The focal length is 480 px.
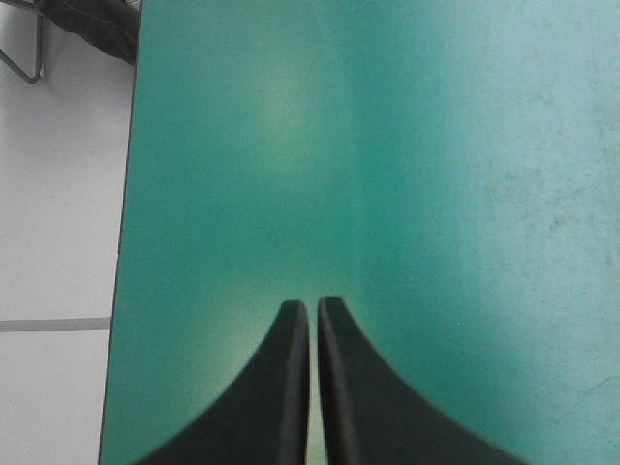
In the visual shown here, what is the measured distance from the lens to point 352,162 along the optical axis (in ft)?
1.120

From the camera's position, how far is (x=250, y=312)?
1.132 ft

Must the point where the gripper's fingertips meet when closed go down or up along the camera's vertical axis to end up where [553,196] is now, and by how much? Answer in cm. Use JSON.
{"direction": "up", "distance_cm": 3.9}

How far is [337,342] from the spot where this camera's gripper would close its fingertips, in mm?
28

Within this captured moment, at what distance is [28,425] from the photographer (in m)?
1.256

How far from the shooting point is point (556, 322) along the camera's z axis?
28.0 cm

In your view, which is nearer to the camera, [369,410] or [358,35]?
[369,410]

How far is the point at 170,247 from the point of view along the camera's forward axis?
0.379 m

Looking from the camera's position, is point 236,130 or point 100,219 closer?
point 236,130

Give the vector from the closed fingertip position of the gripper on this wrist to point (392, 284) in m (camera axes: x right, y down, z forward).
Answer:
(0.055, 0.018, 0.195)

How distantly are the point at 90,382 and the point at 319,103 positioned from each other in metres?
1.145

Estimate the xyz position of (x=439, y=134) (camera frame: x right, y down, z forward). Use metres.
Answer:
(0.090, -0.050, 0.324)

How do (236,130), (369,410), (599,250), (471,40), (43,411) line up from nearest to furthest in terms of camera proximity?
(369,410), (599,250), (471,40), (236,130), (43,411)

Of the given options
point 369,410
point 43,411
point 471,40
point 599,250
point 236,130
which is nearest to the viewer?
point 369,410

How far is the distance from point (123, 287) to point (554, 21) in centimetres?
36.6

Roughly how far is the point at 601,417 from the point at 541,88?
0.196 meters

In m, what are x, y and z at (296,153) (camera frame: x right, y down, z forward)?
(-0.007, -0.041, 0.358)

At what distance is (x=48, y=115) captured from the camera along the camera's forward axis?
4.876 ft

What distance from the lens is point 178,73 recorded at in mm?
413

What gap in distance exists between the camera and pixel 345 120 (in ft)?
1.147

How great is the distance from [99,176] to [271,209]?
1176 millimetres

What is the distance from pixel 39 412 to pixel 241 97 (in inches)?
48.89

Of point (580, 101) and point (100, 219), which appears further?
point (100, 219)

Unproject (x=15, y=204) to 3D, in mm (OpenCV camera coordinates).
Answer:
(-873, -11, 1451)

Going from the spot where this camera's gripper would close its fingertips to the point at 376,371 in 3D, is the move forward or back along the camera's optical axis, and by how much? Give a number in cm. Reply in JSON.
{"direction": "back", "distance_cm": 3.7}

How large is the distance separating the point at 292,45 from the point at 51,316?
1232 millimetres

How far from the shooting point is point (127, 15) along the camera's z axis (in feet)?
4.014
